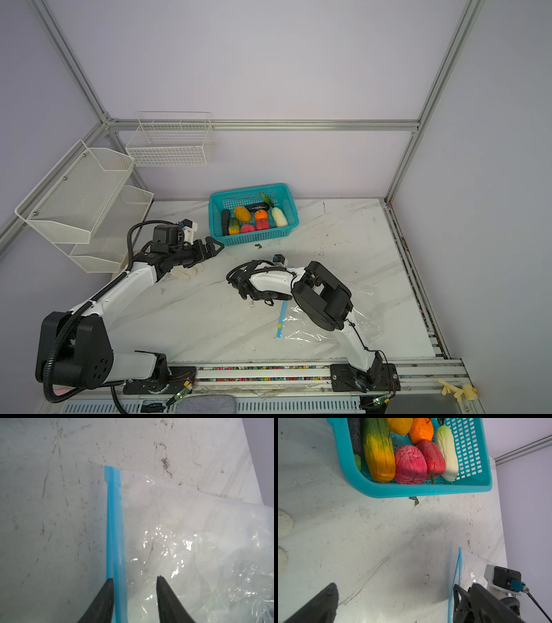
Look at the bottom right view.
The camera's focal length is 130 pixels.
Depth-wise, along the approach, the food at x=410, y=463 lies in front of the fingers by 17.3 centimeters.
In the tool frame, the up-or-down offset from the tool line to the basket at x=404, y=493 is 4.2 centimeters up.
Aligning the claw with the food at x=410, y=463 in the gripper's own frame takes 1.0 centimeters to the right and 6.2 centimeters up.
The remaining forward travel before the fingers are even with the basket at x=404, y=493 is 8.5 centimeters.
